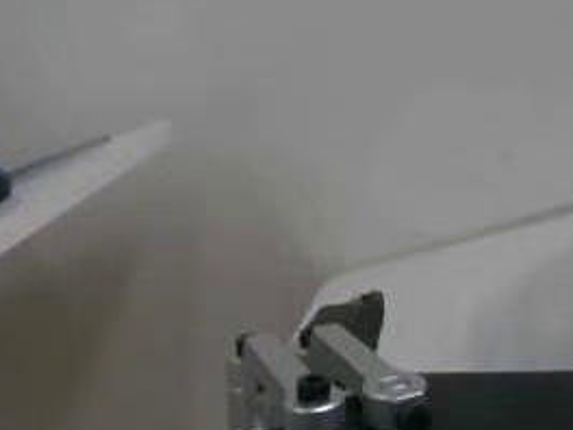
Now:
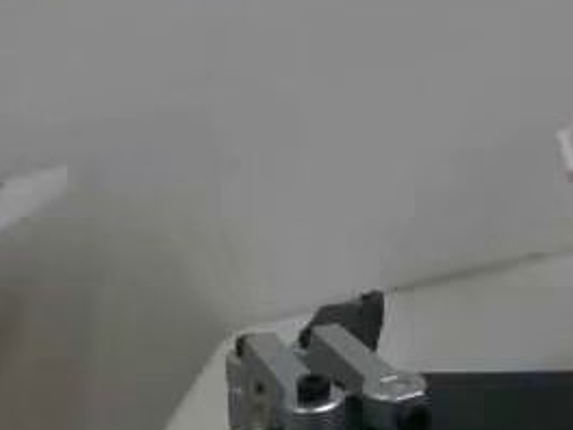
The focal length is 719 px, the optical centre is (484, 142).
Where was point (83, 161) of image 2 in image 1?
[185, 116]
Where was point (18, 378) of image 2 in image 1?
[141, 324]
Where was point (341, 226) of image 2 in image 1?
[434, 170]
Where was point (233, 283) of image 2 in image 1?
[332, 229]
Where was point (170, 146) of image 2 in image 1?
[265, 97]
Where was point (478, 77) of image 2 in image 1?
[566, 10]
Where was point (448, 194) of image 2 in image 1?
[539, 132]
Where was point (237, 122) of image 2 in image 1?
[328, 70]
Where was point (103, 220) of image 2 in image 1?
[207, 172]
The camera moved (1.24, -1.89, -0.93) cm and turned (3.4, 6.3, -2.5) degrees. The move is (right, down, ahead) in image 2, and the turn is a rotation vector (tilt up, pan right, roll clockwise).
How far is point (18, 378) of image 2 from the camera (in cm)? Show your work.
Same point in image 1: (141, 324)
Lens distortion: too large to triangulate
Depth ~ 75.3 cm
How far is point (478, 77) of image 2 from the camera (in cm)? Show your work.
Same point in image 1: (566, 10)
Lens distortion: small
Without the rotation = (566, 10) rotated by (-3.4, -6.3, 2.5) degrees = (491, 56)
Shift in y = 56 - 77 = -21 px
Pixels from centre = 56 - 142 = -86 px
Depth = (focal length * move down - pixels from centre * move ahead) / shift = (719 * (-1.89) - (-86) * (-0.93)) / (-21) = (-1358.91 - 79.98) / (-21) = -1438.89 / (-21) = 68.5 cm
